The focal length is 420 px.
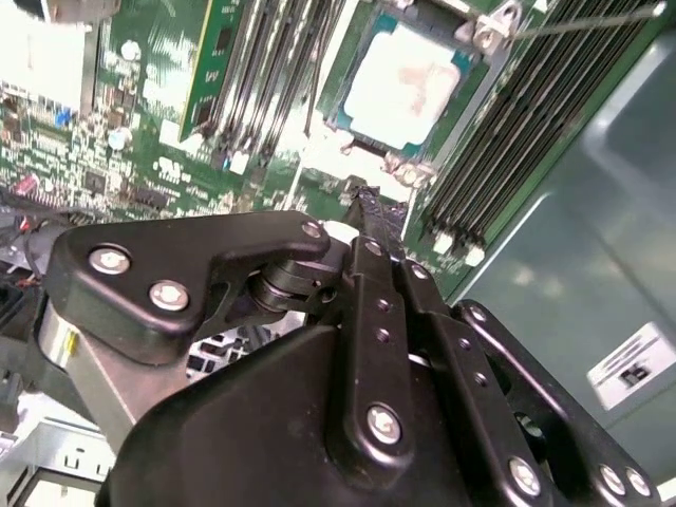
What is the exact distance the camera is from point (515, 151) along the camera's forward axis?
0.210 m

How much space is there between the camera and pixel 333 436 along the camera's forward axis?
0.204ft

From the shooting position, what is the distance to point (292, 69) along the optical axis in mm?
192

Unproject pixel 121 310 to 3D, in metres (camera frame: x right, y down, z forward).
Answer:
(-0.033, 0.009, 0.065)

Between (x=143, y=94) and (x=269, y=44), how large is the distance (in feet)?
0.227

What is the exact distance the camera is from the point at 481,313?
0.121 metres

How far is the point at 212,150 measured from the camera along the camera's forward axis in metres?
0.202

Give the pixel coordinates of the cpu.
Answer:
(407, 89)

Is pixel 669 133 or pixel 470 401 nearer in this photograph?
pixel 470 401

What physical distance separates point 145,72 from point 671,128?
227mm

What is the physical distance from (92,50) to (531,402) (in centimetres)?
22.4

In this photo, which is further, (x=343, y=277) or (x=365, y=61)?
(x=365, y=61)

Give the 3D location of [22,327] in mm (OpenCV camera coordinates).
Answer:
(-155, 38, 205)

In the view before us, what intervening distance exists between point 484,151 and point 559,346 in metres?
0.100

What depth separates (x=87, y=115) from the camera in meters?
0.210

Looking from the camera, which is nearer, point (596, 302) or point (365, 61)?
point (596, 302)

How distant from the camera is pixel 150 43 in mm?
190

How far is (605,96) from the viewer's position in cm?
19.4
